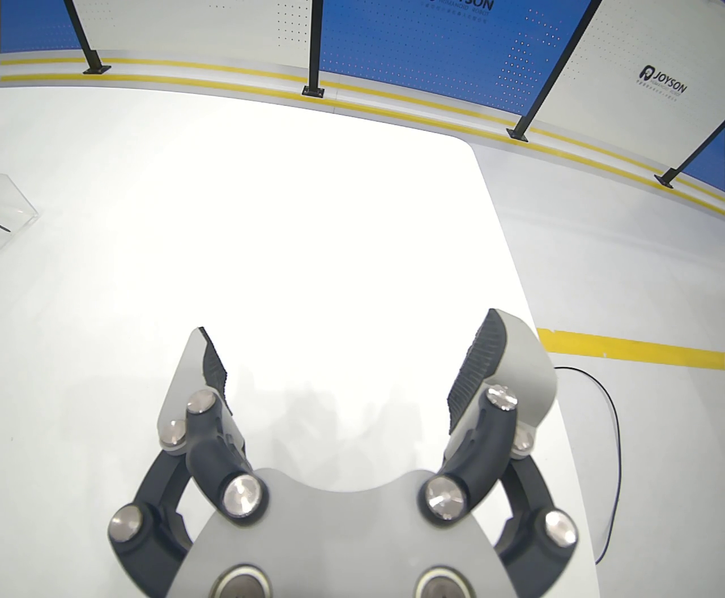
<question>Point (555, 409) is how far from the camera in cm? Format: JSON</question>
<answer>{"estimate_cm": 19.6}</answer>
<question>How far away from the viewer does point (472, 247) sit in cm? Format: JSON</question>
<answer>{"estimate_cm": 28.3}</answer>
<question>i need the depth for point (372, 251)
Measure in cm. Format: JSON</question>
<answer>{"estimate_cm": 26.2}</answer>
